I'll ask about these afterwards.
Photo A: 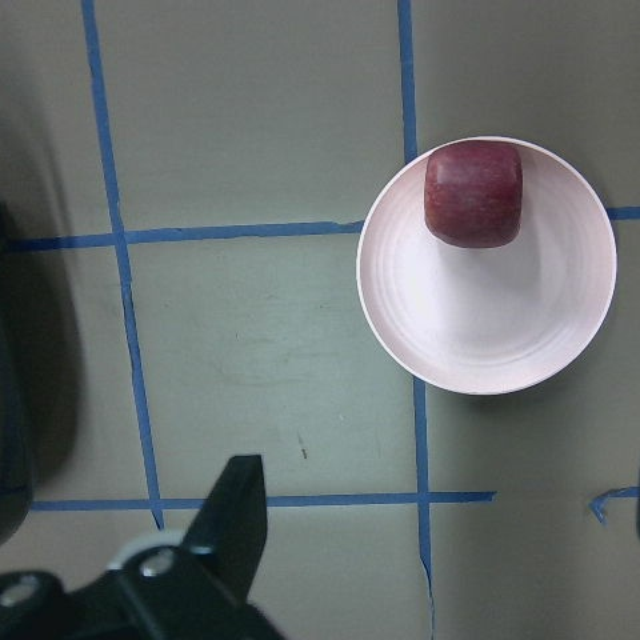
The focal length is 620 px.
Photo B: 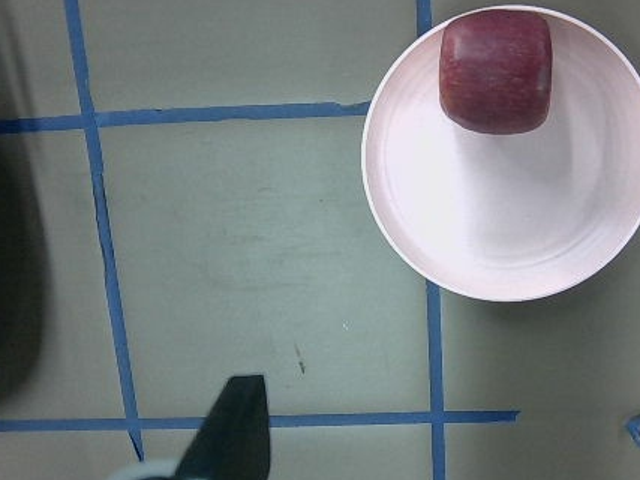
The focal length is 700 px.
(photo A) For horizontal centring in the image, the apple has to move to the left.
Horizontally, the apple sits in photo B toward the right.
